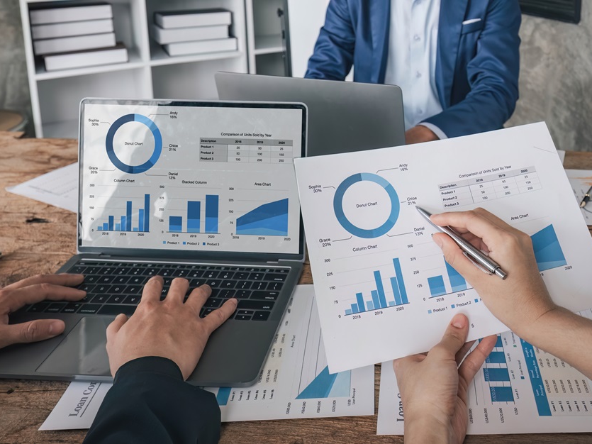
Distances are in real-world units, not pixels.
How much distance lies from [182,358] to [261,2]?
3.01 metres

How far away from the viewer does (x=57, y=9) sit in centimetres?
276

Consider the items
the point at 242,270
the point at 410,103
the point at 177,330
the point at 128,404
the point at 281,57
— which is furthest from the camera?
the point at 281,57

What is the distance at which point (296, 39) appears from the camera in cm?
273

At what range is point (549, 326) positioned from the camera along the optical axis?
0.71 meters

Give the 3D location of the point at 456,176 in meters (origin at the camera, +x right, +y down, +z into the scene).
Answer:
(0.21, -0.06, 0.84)

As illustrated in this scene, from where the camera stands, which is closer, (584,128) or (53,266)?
(53,266)

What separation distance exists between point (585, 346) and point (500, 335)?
17cm

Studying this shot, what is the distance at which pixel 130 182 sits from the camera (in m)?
1.07

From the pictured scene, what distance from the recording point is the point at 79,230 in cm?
109

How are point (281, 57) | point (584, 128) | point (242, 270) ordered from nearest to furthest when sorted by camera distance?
point (242, 270) < point (584, 128) < point (281, 57)

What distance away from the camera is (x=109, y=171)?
108 cm

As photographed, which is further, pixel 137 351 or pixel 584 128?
pixel 584 128

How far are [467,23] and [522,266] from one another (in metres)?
1.27

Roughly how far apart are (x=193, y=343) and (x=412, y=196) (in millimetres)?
342

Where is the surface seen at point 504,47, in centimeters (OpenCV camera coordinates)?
(59, -49, 180)

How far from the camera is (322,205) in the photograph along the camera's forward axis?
2.66ft

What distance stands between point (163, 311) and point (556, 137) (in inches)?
98.6

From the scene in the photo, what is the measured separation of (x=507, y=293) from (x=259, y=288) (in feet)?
1.26

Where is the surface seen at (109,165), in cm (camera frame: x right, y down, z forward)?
(-32, -10, 108)

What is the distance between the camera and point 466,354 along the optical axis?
2.63 ft

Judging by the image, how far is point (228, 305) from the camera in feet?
2.95

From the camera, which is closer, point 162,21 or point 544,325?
point 544,325
